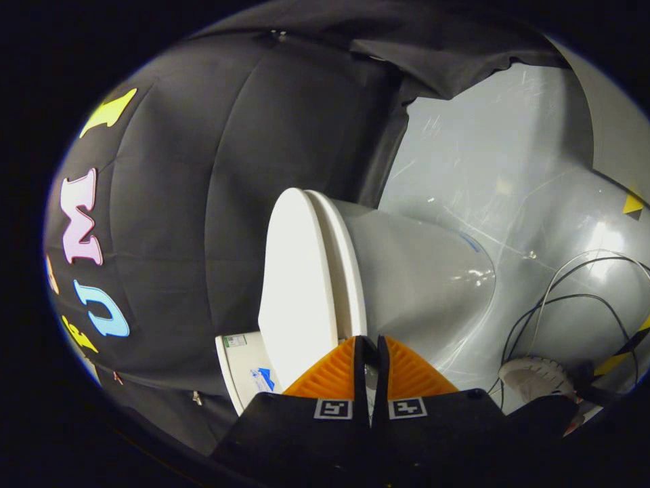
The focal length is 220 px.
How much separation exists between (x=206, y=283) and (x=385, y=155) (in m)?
0.78

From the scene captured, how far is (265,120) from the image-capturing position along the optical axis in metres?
0.51

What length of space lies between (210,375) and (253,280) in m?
0.78

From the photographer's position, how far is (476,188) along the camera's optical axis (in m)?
0.38

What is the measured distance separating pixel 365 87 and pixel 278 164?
40.2 cm

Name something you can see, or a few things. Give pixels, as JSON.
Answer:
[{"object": "toilet lid", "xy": [296, 284]}]

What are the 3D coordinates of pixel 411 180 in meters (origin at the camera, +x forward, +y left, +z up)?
(0.586, -0.242, 0.215)

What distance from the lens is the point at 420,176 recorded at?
55.2 centimetres

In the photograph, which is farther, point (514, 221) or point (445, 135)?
point (445, 135)

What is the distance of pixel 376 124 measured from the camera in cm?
62.1

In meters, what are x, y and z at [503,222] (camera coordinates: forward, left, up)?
(0.323, -0.336, 0.053)

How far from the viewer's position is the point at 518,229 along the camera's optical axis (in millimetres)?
290

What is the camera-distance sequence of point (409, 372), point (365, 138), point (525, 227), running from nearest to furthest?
point (409, 372) → point (525, 227) → point (365, 138)

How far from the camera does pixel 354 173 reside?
0.69 meters

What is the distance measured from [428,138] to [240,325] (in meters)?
1.01

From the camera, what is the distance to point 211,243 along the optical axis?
0.64 meters

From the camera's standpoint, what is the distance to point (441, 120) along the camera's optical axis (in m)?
0.46

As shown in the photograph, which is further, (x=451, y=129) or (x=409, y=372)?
(x=451, y=129)
